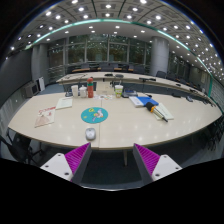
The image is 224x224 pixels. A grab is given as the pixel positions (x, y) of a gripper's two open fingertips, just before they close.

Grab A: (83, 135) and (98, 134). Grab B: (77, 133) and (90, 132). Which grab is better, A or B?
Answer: A

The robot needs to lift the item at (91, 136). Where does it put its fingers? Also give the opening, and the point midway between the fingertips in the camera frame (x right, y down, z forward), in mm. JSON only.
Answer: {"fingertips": [[84, 135], [97, 134]], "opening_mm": 82, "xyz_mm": [-130, 141, 513]}

